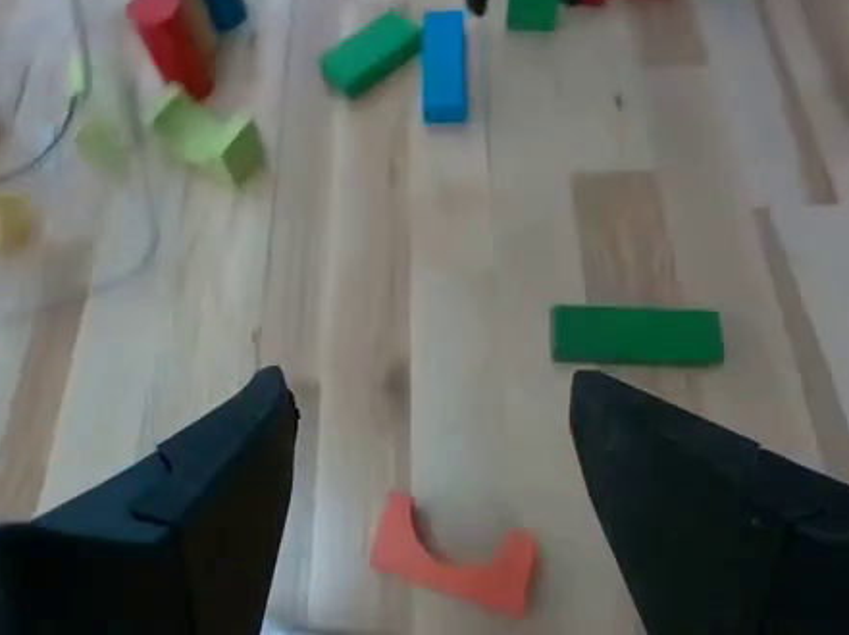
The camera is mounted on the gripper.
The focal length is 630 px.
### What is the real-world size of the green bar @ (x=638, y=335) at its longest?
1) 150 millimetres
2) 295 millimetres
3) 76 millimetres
3)

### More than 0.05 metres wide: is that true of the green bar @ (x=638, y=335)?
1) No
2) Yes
1)

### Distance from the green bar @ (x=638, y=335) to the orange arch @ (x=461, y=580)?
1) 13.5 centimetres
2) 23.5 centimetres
1)

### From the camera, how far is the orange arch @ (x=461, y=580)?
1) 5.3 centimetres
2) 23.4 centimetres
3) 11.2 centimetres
2)

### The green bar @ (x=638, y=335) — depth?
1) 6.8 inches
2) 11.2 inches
2)

